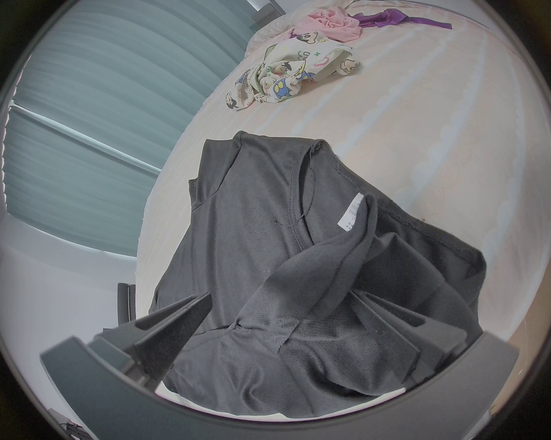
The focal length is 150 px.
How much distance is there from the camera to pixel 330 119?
152 mm

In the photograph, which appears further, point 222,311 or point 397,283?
point 222,311

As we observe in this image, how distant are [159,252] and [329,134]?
56.4 cm

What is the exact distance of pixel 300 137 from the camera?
0.17m

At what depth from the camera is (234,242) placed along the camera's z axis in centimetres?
18.3

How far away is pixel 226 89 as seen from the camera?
529 millimetres

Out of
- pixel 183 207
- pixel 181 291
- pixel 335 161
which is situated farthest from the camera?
pixel 183 207

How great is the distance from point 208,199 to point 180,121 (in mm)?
1433

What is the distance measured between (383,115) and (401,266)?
0.486 feet

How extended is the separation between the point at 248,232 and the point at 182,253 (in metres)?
0.20

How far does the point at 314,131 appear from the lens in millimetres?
161

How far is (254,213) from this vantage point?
0.18m

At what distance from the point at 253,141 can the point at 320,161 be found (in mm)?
114

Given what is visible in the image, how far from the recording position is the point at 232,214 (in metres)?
0.20

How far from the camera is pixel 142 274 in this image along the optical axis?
0.57 meters

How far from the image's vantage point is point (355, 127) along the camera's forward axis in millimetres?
130

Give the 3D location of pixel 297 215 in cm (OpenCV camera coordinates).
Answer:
(2.1, -0.5, 14.1)

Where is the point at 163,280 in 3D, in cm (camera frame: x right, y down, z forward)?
(-29.0, 15.7, 31.2)

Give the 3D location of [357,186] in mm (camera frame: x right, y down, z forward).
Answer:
(69, -29, 115)

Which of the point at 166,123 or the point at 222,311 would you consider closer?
the point at 222,311

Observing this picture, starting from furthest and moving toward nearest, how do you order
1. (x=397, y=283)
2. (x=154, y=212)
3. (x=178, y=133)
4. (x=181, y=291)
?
(x=178, y=133) → (x=154, y=212) → (x=181, y=291) → (x=397, y=283)

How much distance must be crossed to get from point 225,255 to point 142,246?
0.90 m

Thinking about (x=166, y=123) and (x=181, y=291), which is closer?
(x=181, y=291)
